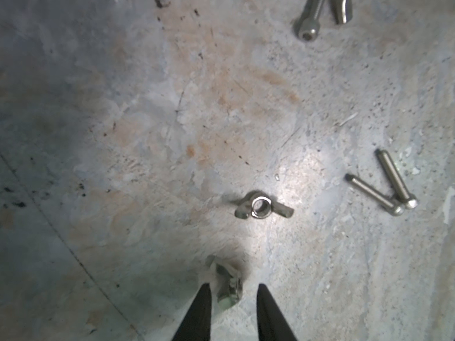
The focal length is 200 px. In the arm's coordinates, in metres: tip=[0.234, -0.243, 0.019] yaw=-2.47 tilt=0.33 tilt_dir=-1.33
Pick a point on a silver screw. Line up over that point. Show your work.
Silver screw: at (308, 31)
Going straight down, the gripper lands at: (233, 278)
Error right in the image ≈ 0.034 m
Error up in the image ≈ 0.111 m
Image right, in the arm's axes = (cos(yaw), sin(yaw)) = (cos(-2.47), sin(-2.47)) = (-0.783, -0.622)
Image up, in the arm's axes = (-sin(yaw), cos(yaw)) = (0.622, -0.783)
Move = error right * image right + error up * image up = 0.034 * (-0.783, -0.622) + 0.111 * (0.622, -0.783) = (0.042, -0.108) m
New position = tip + move = (0.234, -0.243) + (0.042, -0.108) = (0.276, -0.351) m
Length of the move = sqrt(0.042^2 + (-0.108)^2) = 0.116 m
Lined up already (within 0.02 m)? 0.116 >= 0.02, so no
